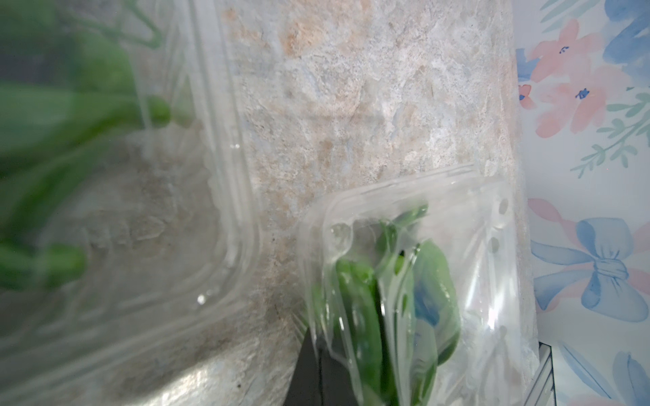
Determine the left-right offset of the container seen at <156, 215> from the fingertips.
(a) 0.067 metres left (b) 0.067 metres right
=> (a) 0.067 metres left
What's the camera depth reading for the container seen at <156, 215>?
(a) 0.029 metres (b) 0.052 metres (c) 0.093 metres (d) 0.167 metres
=> (c) 0.093 metres
How far above or below the gripper's pointing line does the container seen at <156, 215> sit in the in-hand camera?
(a) 0.043 metres down (b) 0.043 metres up
=> (b) 0.043 metres up
